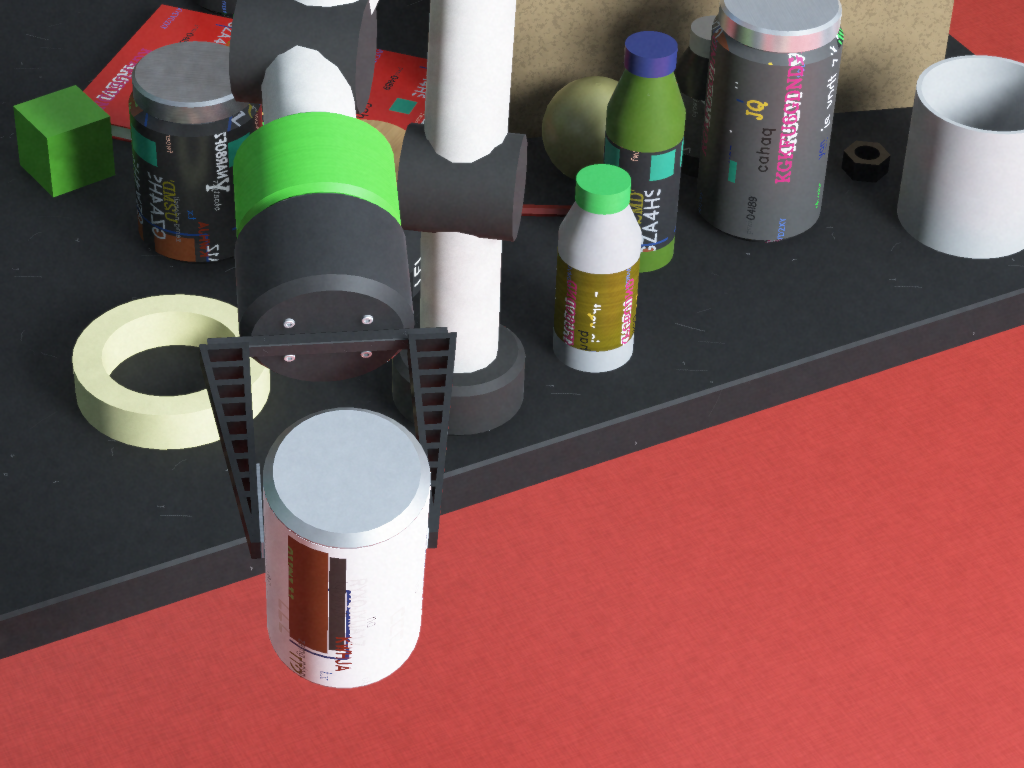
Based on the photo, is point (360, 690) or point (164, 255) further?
point (360, 690)

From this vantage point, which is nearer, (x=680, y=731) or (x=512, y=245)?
(x=512, y=245)

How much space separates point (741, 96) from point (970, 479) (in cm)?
107.9

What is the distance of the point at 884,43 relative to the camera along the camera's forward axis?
1576 millimetres

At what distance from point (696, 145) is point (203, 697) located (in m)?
0.856

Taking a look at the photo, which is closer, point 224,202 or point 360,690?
point 224,202

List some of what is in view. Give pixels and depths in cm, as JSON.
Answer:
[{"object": "nut", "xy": [865, 161], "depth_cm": 153.4}, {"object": "block", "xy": [64, 140], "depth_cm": 148.2}]

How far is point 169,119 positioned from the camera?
4.546 feet

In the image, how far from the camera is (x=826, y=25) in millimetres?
1400

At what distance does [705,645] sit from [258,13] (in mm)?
1196

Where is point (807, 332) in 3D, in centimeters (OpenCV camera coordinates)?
(17.2, -3.0, 141.7)

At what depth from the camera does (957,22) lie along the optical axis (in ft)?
10.207

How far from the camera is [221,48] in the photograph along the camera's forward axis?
1425mm

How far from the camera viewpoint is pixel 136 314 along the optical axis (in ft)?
4.501

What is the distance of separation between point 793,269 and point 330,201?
47.4 centimetres

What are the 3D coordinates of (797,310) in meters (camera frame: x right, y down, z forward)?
(0.168, -0.043, 1.434)

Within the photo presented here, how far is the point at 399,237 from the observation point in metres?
1.080

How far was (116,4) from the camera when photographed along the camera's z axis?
66.27 inches
